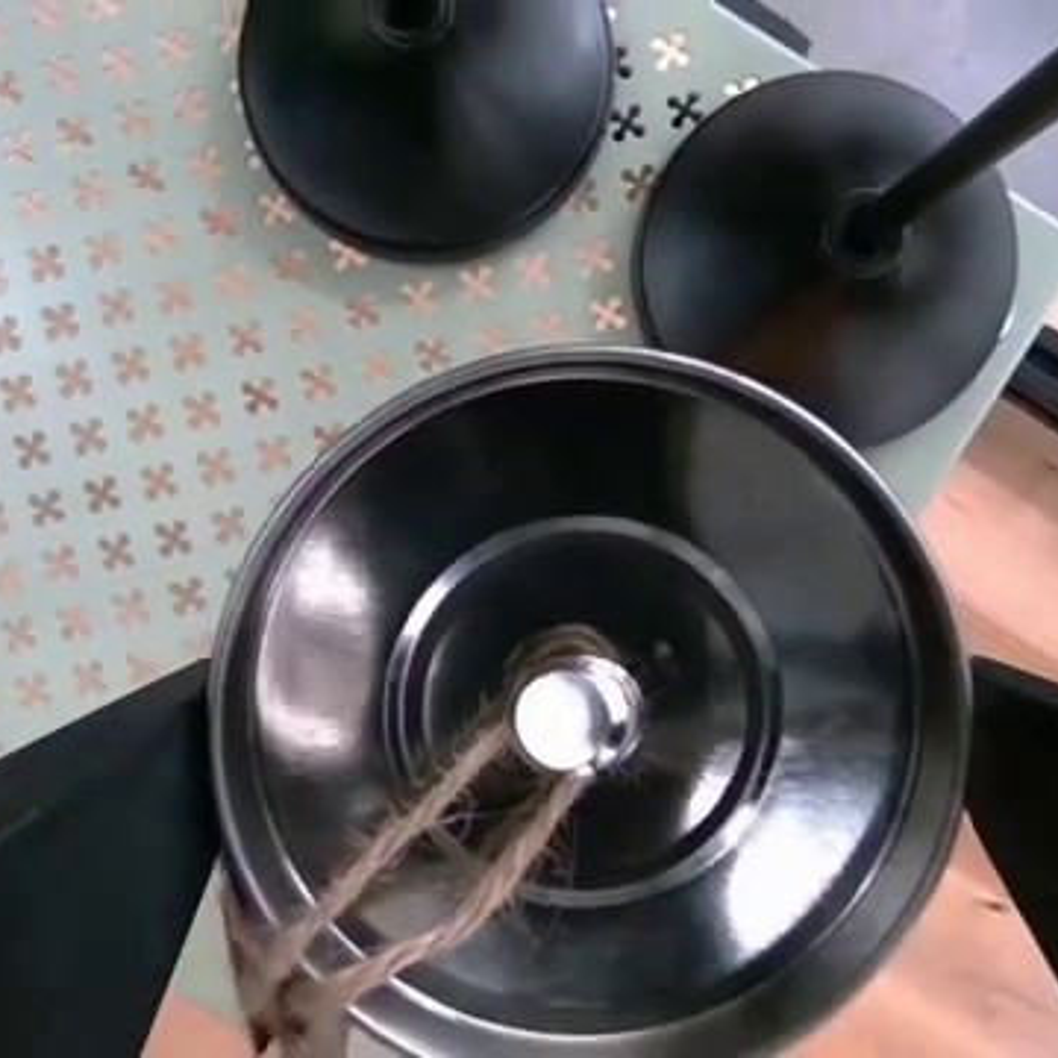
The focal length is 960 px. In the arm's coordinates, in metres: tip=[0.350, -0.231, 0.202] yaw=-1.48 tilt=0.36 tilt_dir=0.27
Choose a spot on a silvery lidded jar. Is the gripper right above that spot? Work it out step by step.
Silvery lidded jar: pixel (577, 721)
Spot straight below the gripper: (612, 692)
Gap right in the picture ≈ -0.004 m
Gap up in the picture ≈ 0.001 m
Picture right, in the arm's axes = (cos(yaw), sin(yaw)) = (cos(-1.48), sin(-1.48)) = (0.091, -0.996)
Picture up, in the arm's axes = (-sin(yaw), cos(yaw)) = (0.996, 0.091)
Move = gap right · picture right + gap up · picture up = -0.004 · (0.091, -0.996) + 0.001 · (0.996, 0.091) = (0.001, 0.004) m
Goal = tip + move = (0.350, -0.231) + (0.001, 0.004) = (0.351, -0.227) m
Distance to move = √(0.001² + 0.004²) = 0.004 m
Lined up (within 0.02 m)? 0.004 < 0.02, so yes
